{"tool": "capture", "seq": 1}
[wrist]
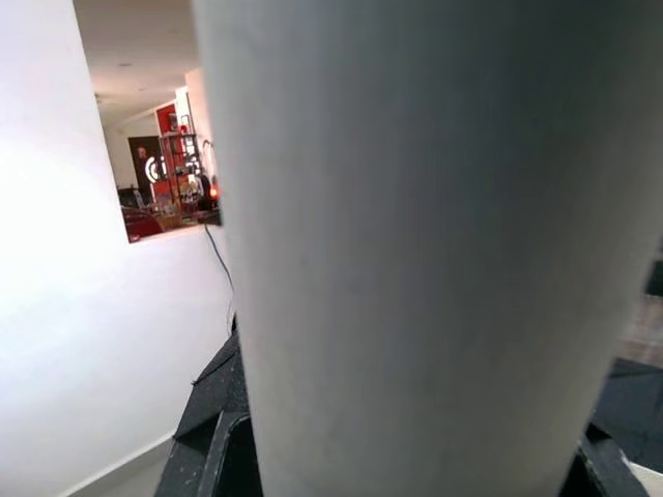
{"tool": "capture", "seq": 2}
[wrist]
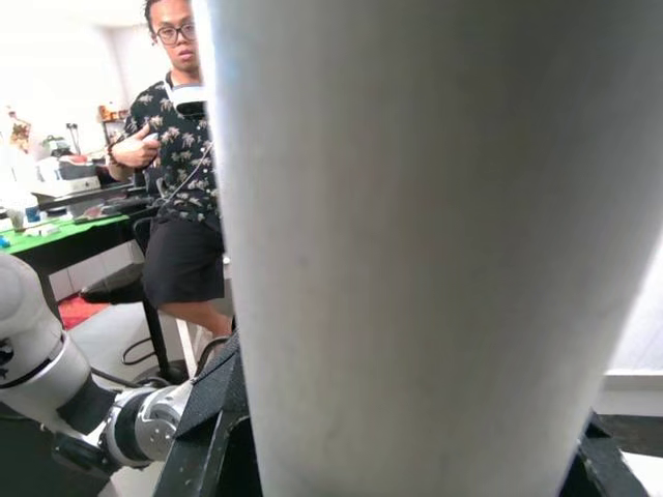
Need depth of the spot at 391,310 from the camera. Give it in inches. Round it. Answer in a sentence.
The range from the camera to the spot at 391,310 is 2 inches.
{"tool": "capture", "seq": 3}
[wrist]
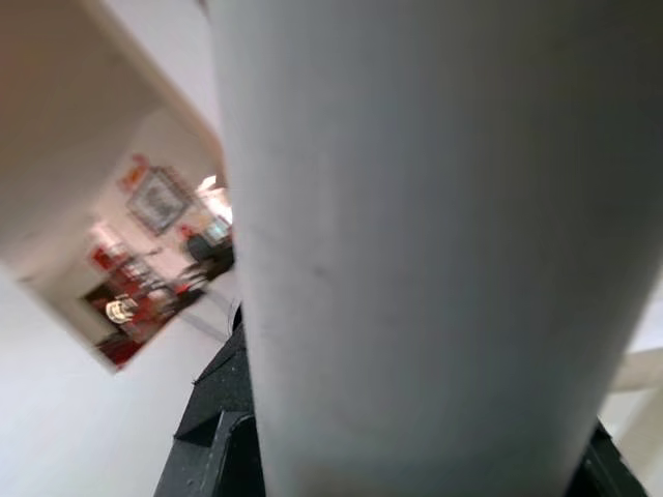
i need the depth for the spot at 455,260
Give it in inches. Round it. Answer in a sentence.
The distance between the lens and the spot at 455,260 is 2 inches.
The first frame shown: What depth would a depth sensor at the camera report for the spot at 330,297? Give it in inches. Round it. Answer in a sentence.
The camera depth at the spot at 330,297 is 2 inches.
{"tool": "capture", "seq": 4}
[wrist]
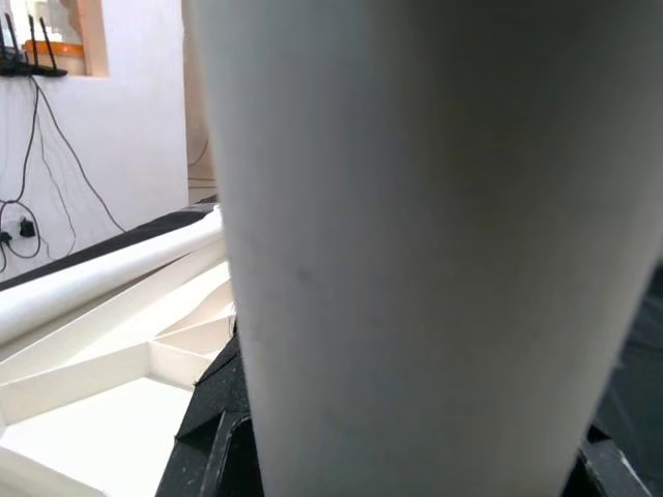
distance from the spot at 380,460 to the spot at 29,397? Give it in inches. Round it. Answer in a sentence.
The Euclidean distance from the spot at 380,460 to the spot at 29,397 measures 12 inches.
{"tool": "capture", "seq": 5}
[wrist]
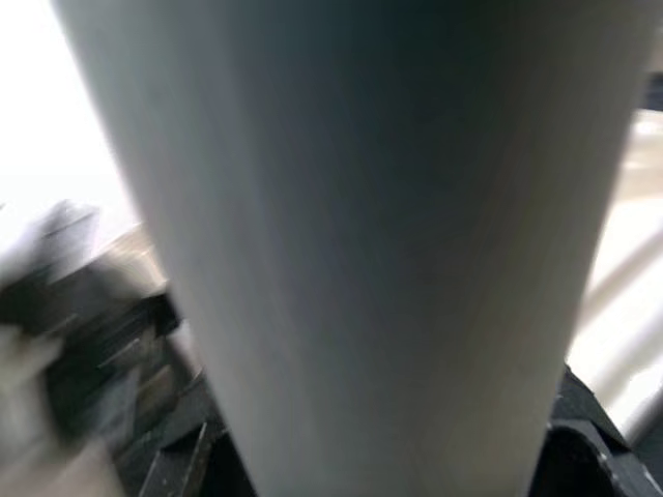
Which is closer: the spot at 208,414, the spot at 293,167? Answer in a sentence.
Between the spot at 208,414 and the spot at 293,167, the one closer to the camera is the spot at 293,167.
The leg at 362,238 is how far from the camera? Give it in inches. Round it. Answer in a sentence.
The z-distance from the camera to the leg at 362,238 is 2 inches.
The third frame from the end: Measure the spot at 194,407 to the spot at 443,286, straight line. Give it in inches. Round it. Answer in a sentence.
The segment joining the spot at 194,407 and the spot at 443,286 has a length of 2 inches.
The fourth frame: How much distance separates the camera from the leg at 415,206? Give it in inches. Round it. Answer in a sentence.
The range from the camera to the leg at 415,206 is 2 inches.
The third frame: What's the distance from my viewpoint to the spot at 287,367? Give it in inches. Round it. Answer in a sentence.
The spot at 287,367 sits 2 inches from the camera.
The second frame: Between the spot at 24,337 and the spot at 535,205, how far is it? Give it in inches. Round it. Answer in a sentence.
The Euclidean distance from the spot at 535,205 to the spot at 24,337 measures 14 inches.
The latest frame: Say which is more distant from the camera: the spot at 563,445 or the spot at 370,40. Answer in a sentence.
Between the spot at 563,445 and the spot at 370,40, the more distant from the lens is the spot at 563,445.
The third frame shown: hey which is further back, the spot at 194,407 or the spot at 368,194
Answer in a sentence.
Measured from the camera, the farther of the spot at 194,407 and the spot at 368,194 is the spot at 194,407.
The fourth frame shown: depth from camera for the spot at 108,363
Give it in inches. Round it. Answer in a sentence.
The camera sees the spot at 108,363 at a depth of 12 inches.
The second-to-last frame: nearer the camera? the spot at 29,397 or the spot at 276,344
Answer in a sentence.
Of the spot at 29,397 and the spot at 276,344, the one in front from the camera's view is the spot at 276,344.
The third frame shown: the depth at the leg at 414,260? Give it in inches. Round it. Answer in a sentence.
The picture puts the leg at 414,260 at a depth of 2 inches.
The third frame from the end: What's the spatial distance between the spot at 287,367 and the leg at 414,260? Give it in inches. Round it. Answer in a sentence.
A string stretched from the spot at 287,367 to the leg at 414,260 would measure 1 inch.
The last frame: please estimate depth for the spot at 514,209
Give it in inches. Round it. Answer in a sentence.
The spot at 514,209 is at a depth of 2 inches.
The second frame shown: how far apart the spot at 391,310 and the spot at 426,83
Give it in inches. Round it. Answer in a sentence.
The direct distance between the spot at 391,310 and the spot at 426,83 works out to 1 inch.
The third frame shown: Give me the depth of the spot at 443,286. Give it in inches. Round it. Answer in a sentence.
From where the picture was taken, the spot at 443,286 is about 2 inches away.
